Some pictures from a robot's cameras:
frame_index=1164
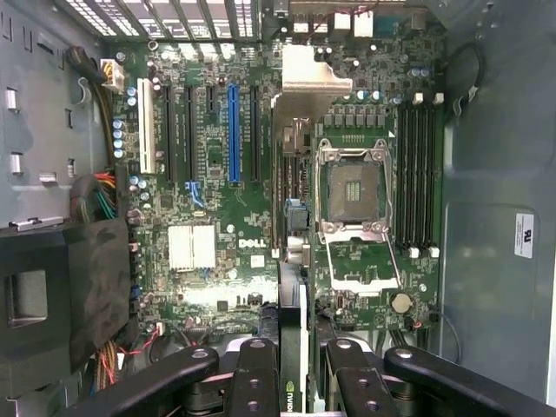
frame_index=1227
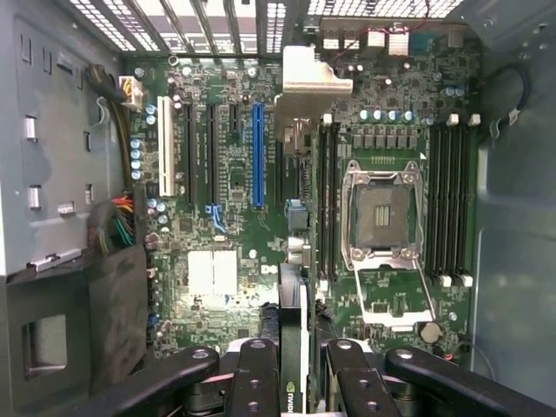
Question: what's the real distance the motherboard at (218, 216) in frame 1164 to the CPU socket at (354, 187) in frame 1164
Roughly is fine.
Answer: Estimated: 14 cm.

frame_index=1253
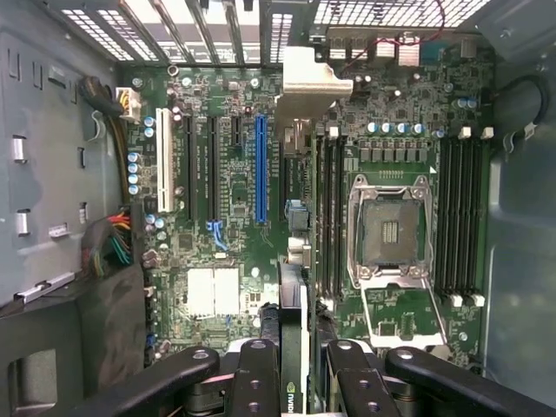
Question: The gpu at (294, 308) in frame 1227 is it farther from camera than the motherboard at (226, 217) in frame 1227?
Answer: No

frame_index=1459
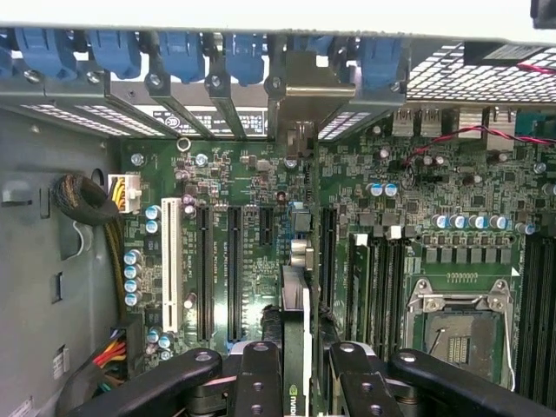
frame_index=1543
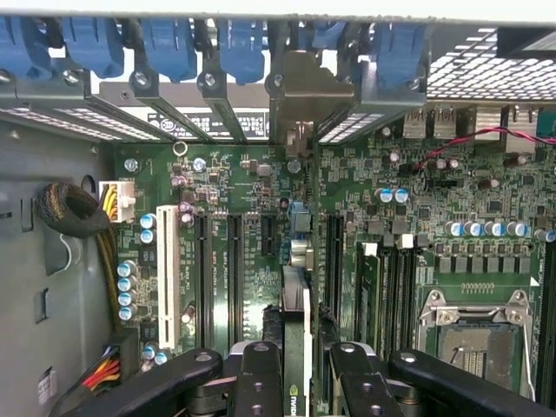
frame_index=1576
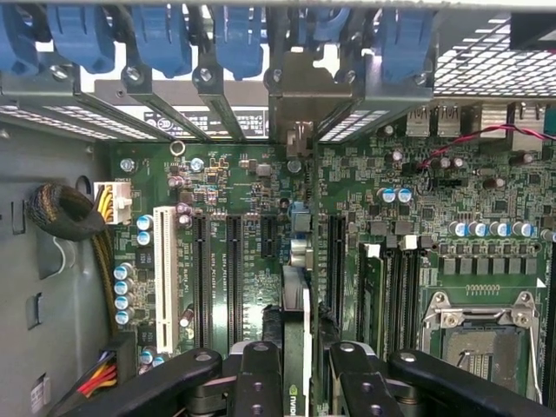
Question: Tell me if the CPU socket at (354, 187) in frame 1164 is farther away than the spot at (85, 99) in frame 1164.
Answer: Yes

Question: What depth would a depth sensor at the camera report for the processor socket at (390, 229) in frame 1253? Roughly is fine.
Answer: Maybe 31 cm.

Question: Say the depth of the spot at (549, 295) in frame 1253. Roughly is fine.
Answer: I'd say 24 cm.

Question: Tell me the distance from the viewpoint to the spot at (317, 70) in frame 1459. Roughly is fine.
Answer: The depth is 11 cm.

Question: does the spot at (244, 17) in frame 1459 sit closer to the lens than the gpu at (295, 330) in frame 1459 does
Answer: Yes

